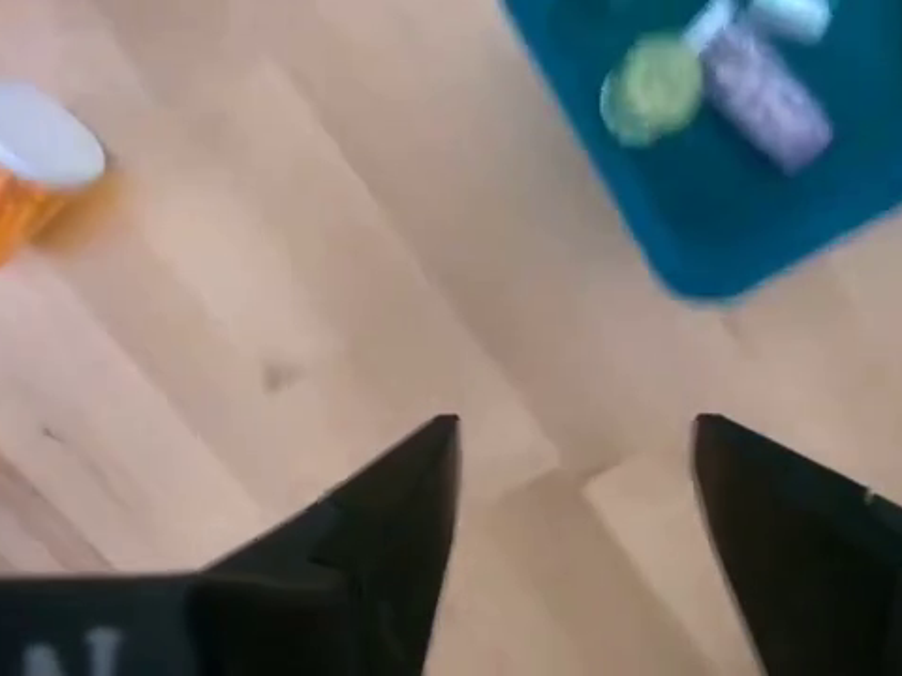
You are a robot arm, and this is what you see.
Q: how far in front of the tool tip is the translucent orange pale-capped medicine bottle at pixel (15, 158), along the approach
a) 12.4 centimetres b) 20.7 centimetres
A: a
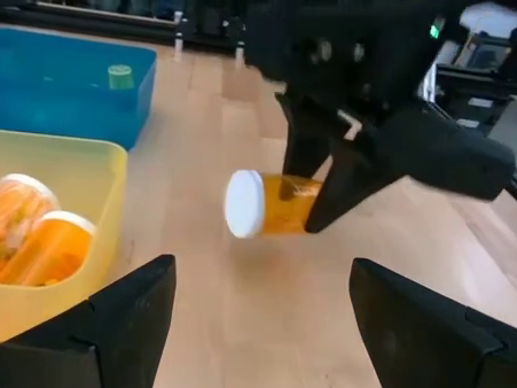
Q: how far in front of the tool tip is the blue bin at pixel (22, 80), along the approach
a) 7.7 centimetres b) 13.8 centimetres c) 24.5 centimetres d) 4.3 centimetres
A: c
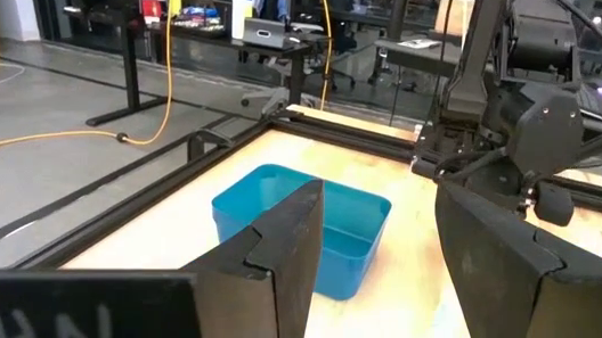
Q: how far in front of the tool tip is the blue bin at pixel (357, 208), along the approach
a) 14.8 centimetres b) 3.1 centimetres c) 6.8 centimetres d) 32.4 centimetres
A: d
